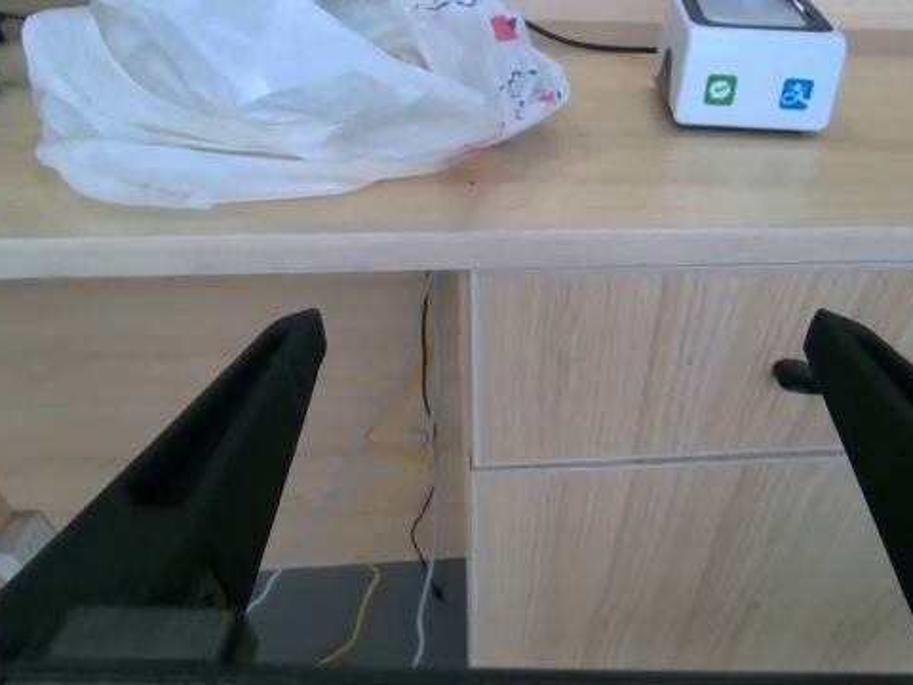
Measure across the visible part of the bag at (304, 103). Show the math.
Actual size ≈ 28.0 cm
Opposite edges: (35, 103), (562, 103)
Apparent size = 562 - 35 = 527 px
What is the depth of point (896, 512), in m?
0.099
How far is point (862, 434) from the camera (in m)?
0.110
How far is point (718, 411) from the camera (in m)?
0.377
